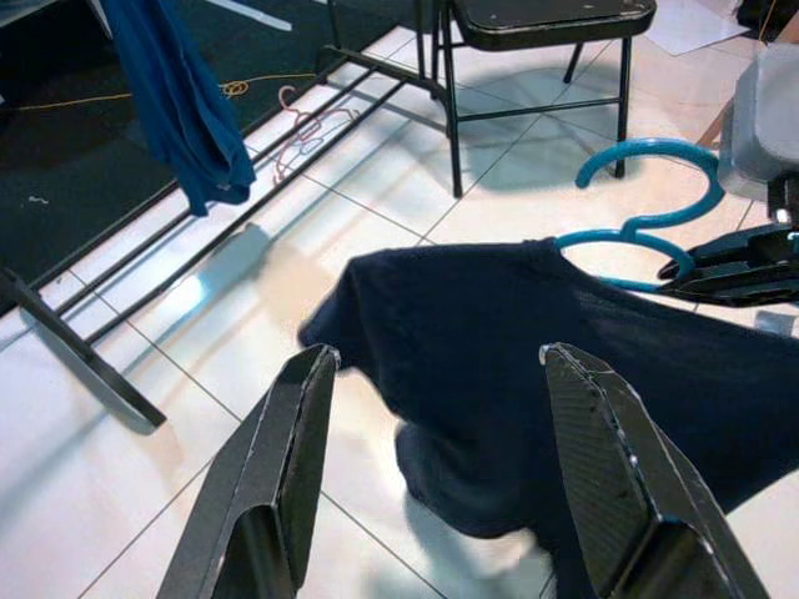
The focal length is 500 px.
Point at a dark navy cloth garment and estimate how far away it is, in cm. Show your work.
Pixel: (190, 127)
Endpoints: (138, 114), (216, 85)
Size in pixels = √((216 − 138)² + (114 − 85)²) = 83 px
Actual size ≈ 12.7 cm
Distance from the camera = focal length × actual size / size in pixels = 500 × 12.7 / 83 = 76.5 cm
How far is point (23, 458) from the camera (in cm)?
87.9
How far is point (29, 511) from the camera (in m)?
0.834
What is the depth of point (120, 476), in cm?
84.9
